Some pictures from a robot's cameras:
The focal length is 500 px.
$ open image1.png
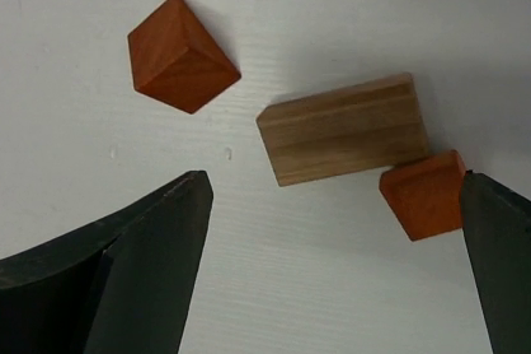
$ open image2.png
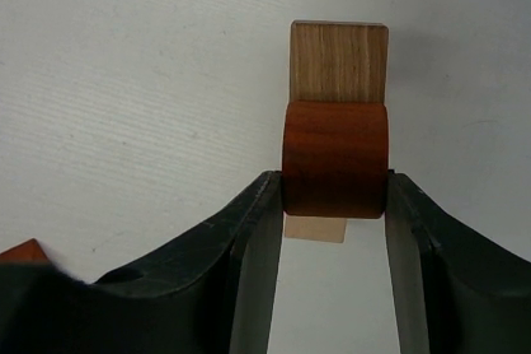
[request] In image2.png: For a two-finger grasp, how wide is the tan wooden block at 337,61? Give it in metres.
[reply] 0.03
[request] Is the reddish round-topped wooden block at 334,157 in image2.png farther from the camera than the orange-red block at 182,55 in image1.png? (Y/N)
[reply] N
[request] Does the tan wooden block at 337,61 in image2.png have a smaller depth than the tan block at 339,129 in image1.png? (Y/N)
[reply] Y
